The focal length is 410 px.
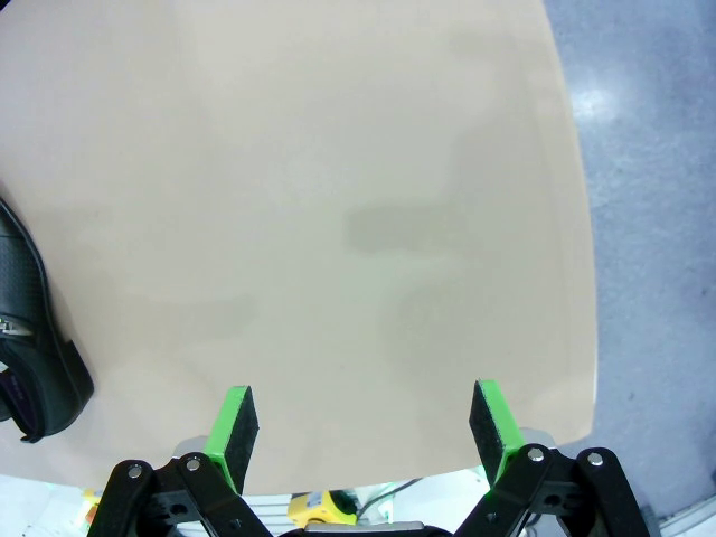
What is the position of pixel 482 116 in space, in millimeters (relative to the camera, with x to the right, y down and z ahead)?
(84, -106, 248)

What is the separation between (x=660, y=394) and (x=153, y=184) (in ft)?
6.176

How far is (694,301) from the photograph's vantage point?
3.859 ft

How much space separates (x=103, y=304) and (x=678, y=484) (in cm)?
267.2

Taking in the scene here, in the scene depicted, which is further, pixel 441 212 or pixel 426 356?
pixel 426 356

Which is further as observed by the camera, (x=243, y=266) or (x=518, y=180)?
(x=243, y=266)

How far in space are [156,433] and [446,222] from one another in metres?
0.367

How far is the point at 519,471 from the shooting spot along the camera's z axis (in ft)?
0.272

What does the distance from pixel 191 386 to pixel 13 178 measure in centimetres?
27.6

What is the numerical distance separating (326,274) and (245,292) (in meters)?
0.066

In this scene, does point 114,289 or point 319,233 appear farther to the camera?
point 114,289

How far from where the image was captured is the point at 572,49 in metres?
0.946

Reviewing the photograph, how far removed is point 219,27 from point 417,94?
0.146m

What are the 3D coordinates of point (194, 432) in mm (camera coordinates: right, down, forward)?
(-167, 161, 375)

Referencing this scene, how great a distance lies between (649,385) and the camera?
1324 millimetres

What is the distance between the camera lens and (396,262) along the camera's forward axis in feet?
0.955

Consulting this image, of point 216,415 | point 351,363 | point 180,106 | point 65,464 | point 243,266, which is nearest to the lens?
point 180,106

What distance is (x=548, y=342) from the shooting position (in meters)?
0.306

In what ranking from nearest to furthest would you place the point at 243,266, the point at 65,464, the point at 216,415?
the point at 243,266
the point at 216,415
the point at 65,464

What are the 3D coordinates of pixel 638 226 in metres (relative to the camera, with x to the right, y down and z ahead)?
(0.924, -0.162, 1.109)

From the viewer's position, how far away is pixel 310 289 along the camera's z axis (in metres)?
0.304

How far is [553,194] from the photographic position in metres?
0.263

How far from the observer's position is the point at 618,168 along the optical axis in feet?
3.456
